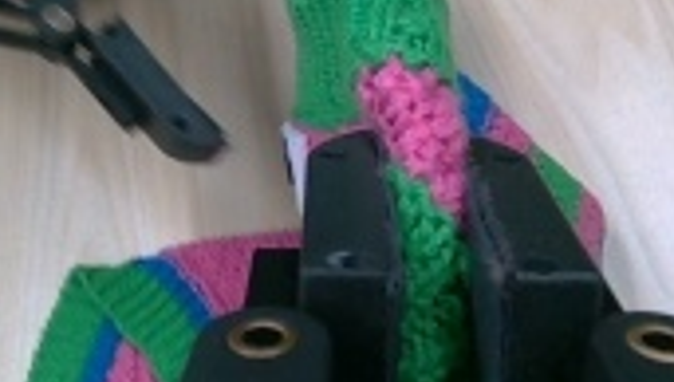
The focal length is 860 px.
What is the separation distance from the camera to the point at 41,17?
0.191 meters

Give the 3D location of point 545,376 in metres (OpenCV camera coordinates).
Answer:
(0.018, 0.016, 0.077)

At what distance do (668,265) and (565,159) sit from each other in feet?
0.143

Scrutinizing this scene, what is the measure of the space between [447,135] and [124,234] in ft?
0.621

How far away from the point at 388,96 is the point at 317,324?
4.5 cm

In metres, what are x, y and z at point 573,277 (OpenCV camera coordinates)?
(0.020, 0.007, 0.075)

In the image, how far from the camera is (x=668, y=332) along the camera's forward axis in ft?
0.233

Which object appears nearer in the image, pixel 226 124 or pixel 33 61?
pixel 226 124

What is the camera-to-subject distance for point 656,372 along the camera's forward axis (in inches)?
2.61

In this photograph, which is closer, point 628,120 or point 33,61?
point 628,120

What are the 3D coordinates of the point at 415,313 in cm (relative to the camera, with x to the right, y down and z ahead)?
(0.8, 1.2, 8.9)

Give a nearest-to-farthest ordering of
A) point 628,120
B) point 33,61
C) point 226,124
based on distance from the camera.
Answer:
point 628,120 → point 226,124 → point 33,61

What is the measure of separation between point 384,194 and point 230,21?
0.769 feet

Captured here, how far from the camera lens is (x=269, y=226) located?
0.266 metres

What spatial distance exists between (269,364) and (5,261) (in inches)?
9.04

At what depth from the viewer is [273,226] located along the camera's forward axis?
0.266m

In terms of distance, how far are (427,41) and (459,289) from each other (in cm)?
4.0

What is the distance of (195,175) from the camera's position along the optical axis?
0.280 meters

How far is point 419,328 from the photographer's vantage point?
8.9 cm

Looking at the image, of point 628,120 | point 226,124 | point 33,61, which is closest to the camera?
point 628,120

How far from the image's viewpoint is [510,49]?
28.7 cm

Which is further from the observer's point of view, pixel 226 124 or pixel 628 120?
pixel 226 124

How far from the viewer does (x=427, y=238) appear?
0.303 feet
